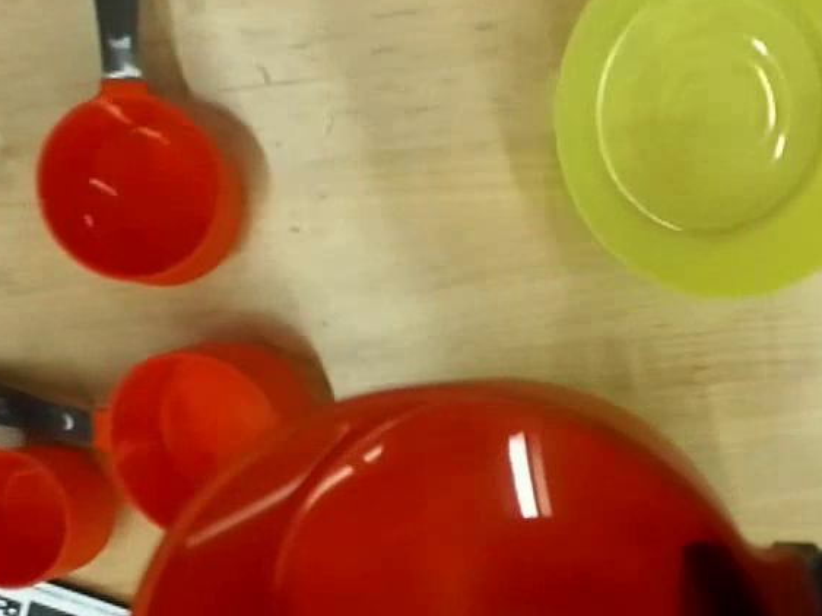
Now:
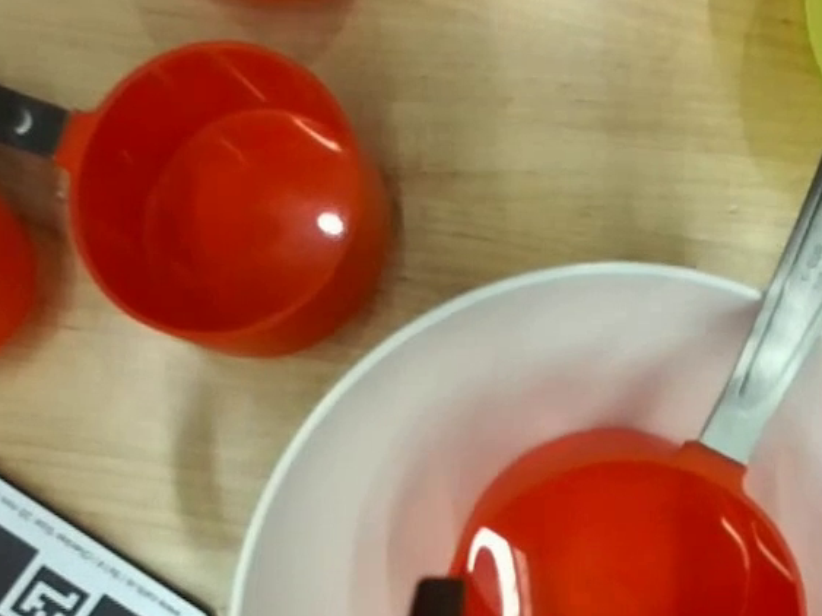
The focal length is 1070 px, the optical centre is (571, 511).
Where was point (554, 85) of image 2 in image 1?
[409, 263]
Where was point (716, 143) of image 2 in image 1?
[542, 271]
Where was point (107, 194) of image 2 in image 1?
[133, 445]
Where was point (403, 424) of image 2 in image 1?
hidden
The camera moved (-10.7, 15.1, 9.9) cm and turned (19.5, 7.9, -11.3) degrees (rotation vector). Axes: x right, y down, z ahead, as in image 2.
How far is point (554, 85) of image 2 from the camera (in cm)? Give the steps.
Match in image 1: (409, 263)
Lens distortion: small
Corrected for the turn = (409, 263) rotated by (-19.5, -7.9, 11.3) degrees = (276, 587)
Parallax in y = 587 - 85 = 502 px
Pixels from centre = 587 - 511 = 76 px
Depth = (focal length * move down - pixels from centre * move ahead) / parallax = (1070 * 15.1 - 76 * 9.9) / 502 = (16157 - 752.4) / 502 = 15404.6 / 502 = 30.7 cm
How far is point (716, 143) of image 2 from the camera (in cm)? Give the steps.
Match in image 1: (542, 271)
Lens distortion: small
Corrected for the turn = (542, 271) rotated by (-19.5, -7.9, 11.3) degrees = (406, 622)
Parallax in y = 622 - 143 = 479 px
Pixels from centre = 622 - 511 = 111 px
Depth = (focal length * move down - pixels from centre * move ahead) / parallax = (1070 * 15.1 - 111 * 9.9) / 479 = (16157 - 1098.9) / 479 = 15058.1 / 479 = 31.4 cm
